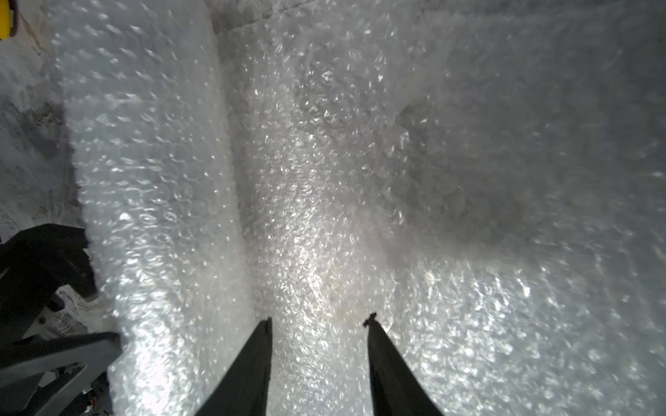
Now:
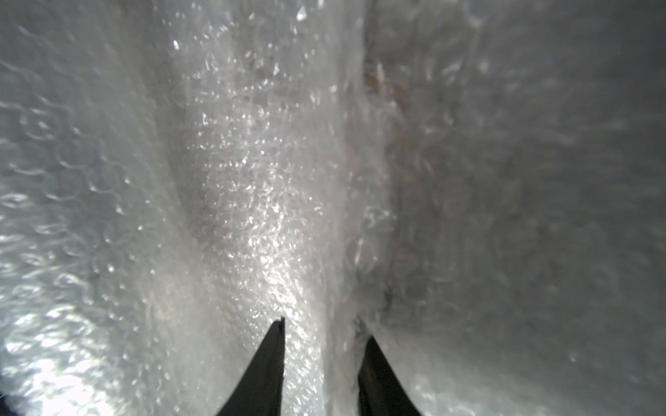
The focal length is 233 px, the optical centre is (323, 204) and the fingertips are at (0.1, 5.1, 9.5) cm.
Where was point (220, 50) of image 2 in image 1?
[287, 99]
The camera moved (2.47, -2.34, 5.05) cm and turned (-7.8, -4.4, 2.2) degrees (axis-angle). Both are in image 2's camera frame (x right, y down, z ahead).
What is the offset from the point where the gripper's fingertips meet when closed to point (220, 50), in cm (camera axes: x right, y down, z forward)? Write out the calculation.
Same point in image 1: (287, 99)
Lens distortion: small
Corrected for the turn = (287, 99) rotated by (7.8, 4.4, -2.2) degrees = (298, 61)
Disparity in x = 298 - 220 = 78 px
Pixels from centre = 298 - 323 = -25 px
Depth = (focal length · move right - pixels from centre · move ahead) / disparity = (233 · 2.47 - (-25) · 5.05) / 78 = (575.51 - (-126.25)) / 78 = 701.76 / 78 = 9.0 cm
Right of the camera ≈ -4.0 cm
Down from the camera ≈ -5.5 cm
From the fingertips = (right, down, depth) - fingertips = (-4.0, -5.5, 9.0) - (0.1, 5.1, 9.5) = (-4.1, -10.6, -0.5) cm
Would closing now pinch that exact spot? no
